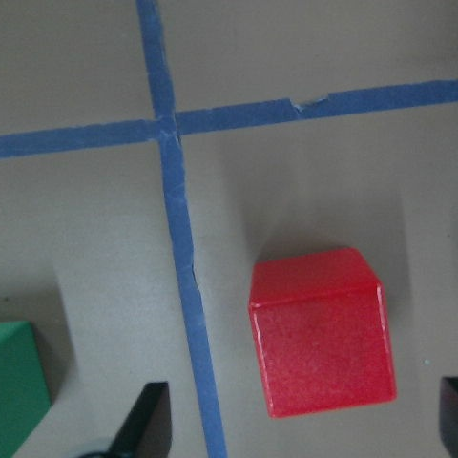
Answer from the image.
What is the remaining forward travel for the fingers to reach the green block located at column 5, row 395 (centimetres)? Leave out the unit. 2.6
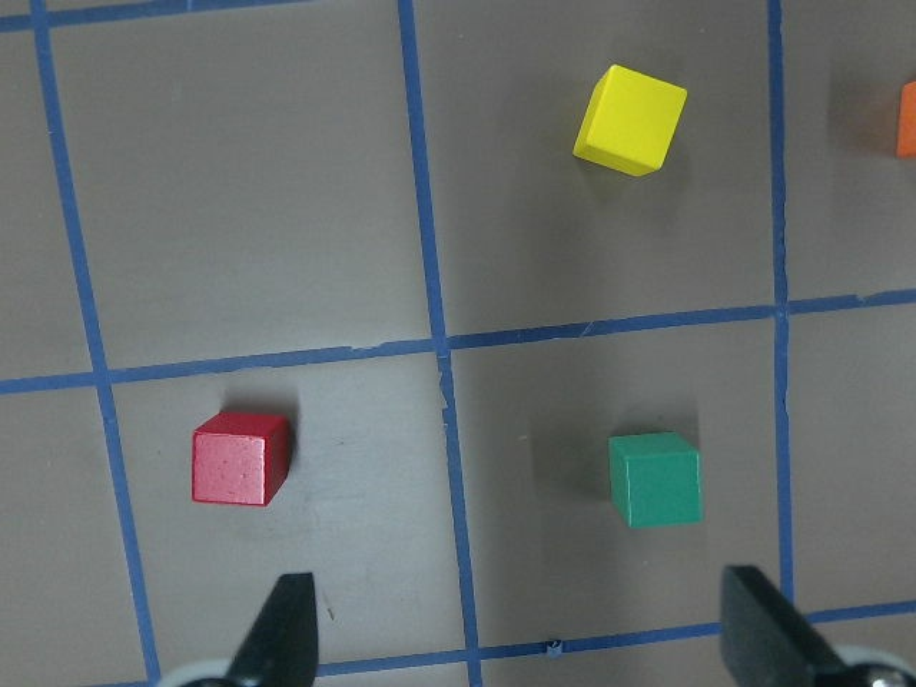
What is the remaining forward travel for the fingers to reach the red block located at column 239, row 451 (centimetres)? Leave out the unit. 25.7
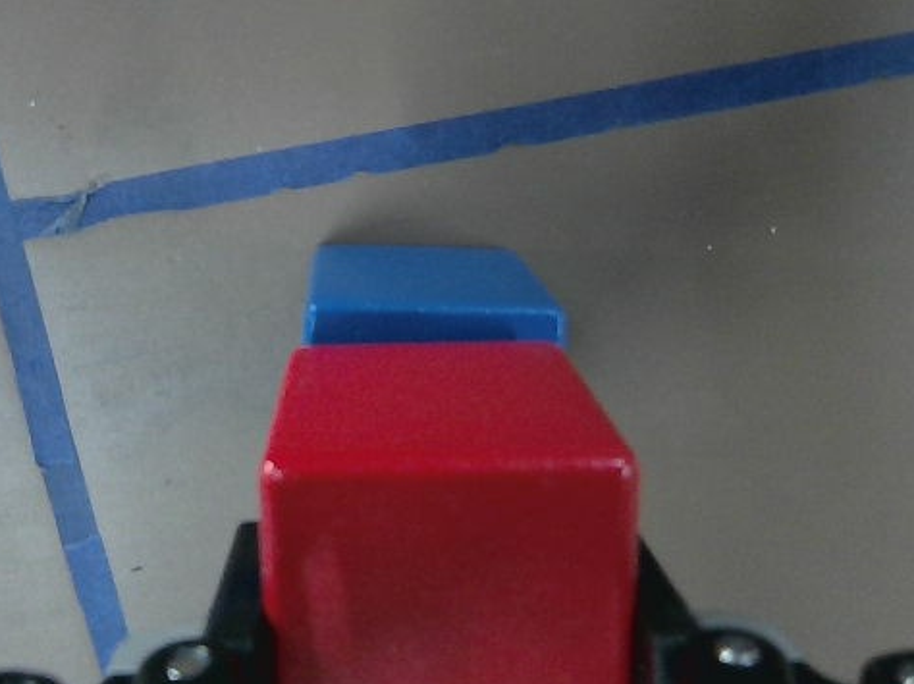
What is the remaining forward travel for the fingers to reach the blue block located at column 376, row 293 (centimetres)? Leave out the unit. 1.9
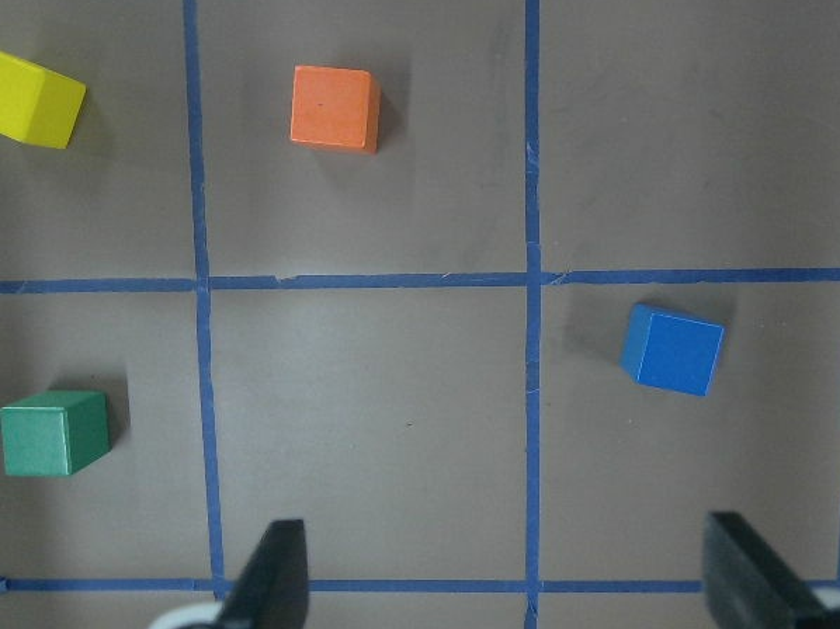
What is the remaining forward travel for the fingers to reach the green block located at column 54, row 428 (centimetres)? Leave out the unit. 28.3
